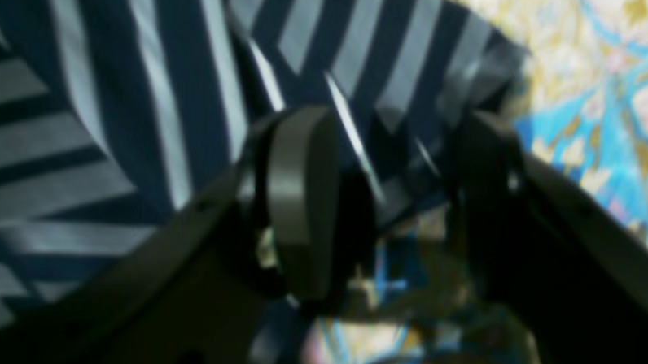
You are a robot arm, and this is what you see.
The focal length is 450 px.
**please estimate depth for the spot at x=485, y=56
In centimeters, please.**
19.0 centimeters

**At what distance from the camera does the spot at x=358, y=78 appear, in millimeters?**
191 millimeters

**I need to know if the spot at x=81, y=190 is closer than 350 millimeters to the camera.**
yes

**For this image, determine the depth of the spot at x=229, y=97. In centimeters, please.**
20.2 centimeters

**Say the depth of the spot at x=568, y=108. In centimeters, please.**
20.4 centimeters

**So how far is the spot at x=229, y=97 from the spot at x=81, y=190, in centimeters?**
7.6 centimeters

